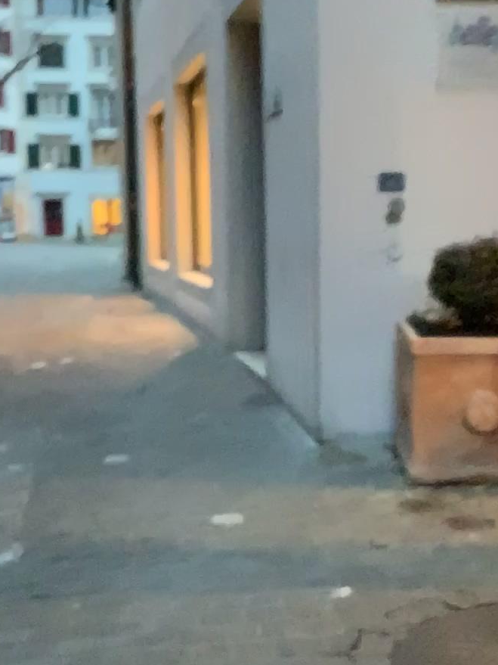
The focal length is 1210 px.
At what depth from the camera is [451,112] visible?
4936 millimetres

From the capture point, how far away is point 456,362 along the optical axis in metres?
4.42

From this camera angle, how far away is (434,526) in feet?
13.0

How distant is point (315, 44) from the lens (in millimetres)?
4947

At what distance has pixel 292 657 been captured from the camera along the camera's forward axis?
2.98 metres

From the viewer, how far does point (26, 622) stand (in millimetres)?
3257

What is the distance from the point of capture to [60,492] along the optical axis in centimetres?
447

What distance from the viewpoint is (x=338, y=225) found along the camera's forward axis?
495 cm
